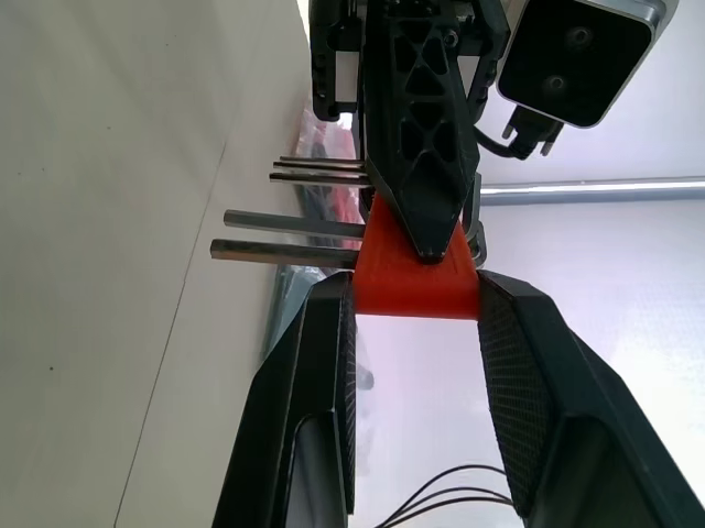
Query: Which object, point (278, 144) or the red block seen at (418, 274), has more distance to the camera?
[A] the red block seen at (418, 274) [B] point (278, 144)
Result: [B]
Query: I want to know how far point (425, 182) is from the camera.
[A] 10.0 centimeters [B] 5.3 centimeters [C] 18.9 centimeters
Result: [A]
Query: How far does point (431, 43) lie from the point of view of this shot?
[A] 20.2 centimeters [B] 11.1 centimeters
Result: [B]
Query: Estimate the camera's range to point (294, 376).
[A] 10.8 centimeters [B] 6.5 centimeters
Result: [B]
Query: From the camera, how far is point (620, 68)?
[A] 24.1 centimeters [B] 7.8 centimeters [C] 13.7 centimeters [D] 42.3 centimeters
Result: [C]
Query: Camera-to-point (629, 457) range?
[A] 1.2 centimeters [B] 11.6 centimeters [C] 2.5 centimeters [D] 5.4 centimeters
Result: [D]
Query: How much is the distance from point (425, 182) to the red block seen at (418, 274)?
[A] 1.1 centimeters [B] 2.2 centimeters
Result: [B]
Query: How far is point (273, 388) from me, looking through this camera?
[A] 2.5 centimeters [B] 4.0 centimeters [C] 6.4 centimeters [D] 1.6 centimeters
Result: [C]
